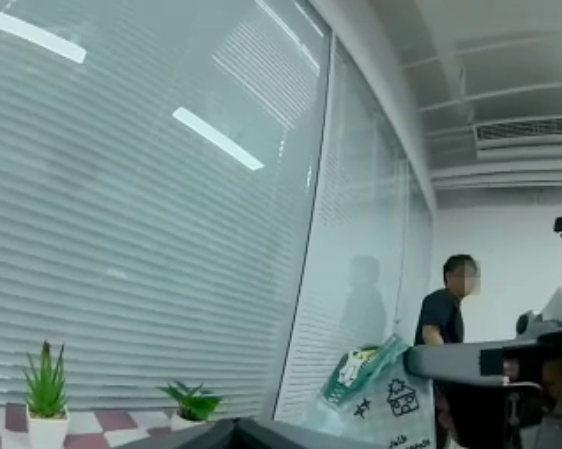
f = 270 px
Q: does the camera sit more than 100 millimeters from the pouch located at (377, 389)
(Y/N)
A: Y.
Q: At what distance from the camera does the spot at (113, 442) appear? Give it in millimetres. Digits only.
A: 239
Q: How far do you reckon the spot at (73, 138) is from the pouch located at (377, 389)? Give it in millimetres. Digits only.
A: 554
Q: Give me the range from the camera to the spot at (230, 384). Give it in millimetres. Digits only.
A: 571
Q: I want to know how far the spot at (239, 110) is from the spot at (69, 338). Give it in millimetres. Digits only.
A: 652
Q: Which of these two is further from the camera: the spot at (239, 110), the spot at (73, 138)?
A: spot at (239, 110)
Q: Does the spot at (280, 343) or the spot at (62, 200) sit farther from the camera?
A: spot at (280, 343)
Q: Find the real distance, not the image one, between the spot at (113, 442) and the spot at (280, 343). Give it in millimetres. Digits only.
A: 532
